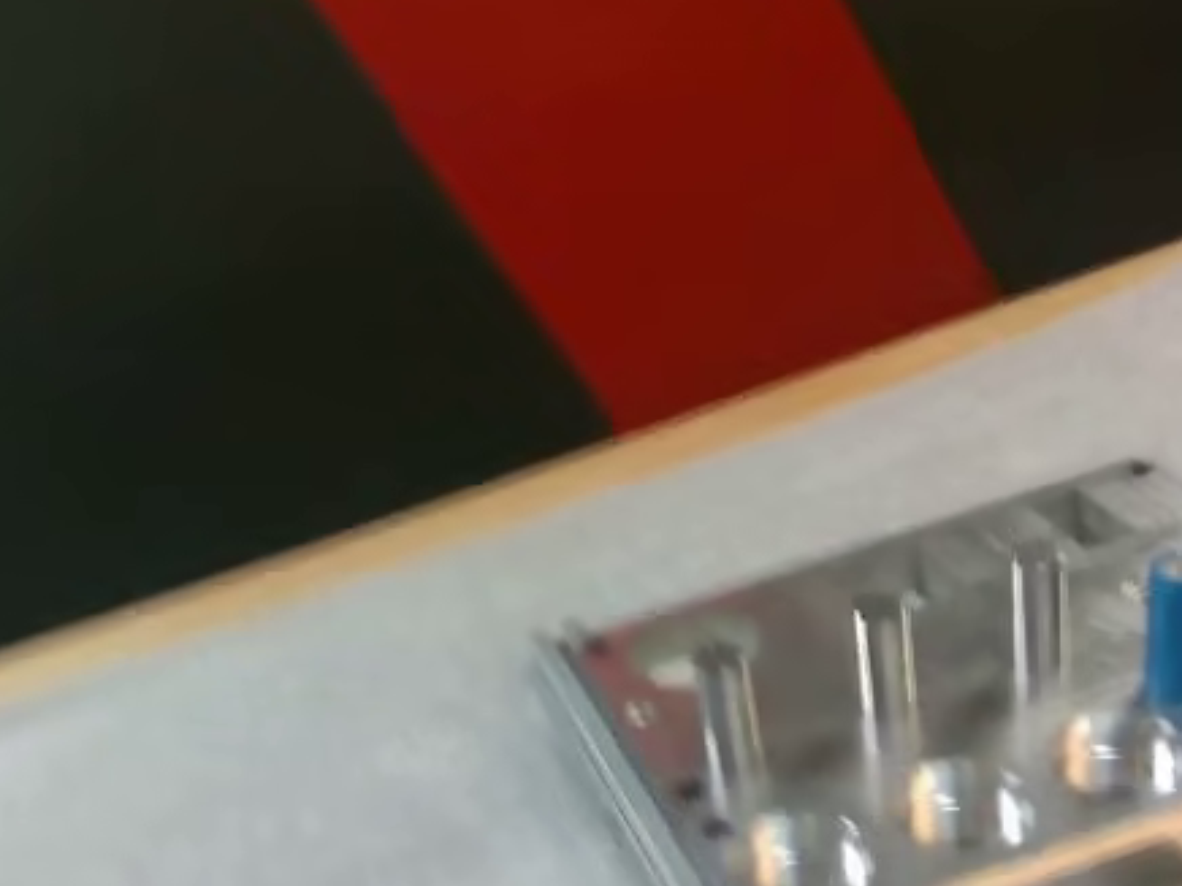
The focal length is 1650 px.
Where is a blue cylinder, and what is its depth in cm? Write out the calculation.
Location: (1175, 651)
Opposite edges: (1174, 711), (1180, 552)
Apparent span = √((1180 - 1174)² + (711 - 552)²) = 159 px
Real span ≈ 5.2 cm
Distance = focal length × real span / apparent span = 1650 × 5.2 / 159 = 54.0 cm
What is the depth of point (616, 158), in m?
1.14
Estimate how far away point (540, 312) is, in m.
1.18
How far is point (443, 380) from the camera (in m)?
1.19
